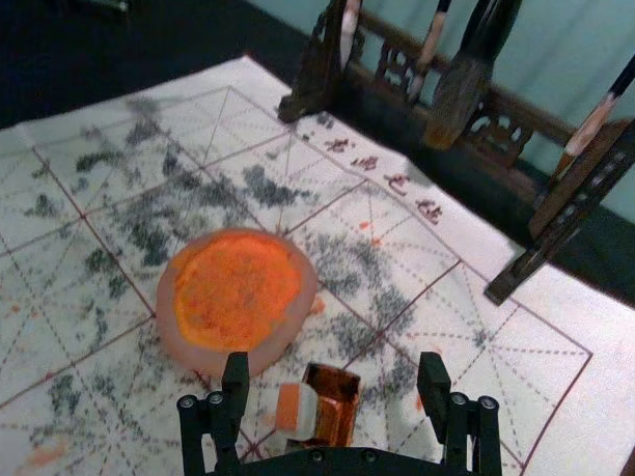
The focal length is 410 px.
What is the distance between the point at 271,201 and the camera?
32.8 centimetres

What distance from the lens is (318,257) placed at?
295mm

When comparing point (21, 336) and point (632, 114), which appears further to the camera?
point (632, 114)

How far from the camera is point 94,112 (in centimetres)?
37.9

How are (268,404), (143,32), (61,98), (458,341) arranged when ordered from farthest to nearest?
(143,32)
(61,98)
(458,341)
(268,404)

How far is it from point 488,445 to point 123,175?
1.025ft

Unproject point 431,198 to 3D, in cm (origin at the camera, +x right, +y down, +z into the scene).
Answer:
(9.6, -3.4, 34.7)

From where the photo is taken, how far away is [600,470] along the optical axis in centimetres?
22.1

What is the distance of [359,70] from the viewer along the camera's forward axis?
36.3 cm

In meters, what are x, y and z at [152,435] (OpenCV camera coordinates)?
(-0.085, 0.101, 0.208)

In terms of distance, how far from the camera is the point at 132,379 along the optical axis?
22.5 centimetres

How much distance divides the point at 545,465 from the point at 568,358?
73 millimetres

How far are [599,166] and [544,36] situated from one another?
178 mm

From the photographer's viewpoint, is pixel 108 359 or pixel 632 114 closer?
pixel 108 359

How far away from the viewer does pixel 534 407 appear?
0.239 m

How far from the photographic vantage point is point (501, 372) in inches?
9.82

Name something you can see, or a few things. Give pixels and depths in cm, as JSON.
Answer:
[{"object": "orange-ended block", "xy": [304, 412], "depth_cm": 15.8}, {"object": "ink dish", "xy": [170, 323], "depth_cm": 23.3}]

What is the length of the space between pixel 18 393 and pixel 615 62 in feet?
1.529
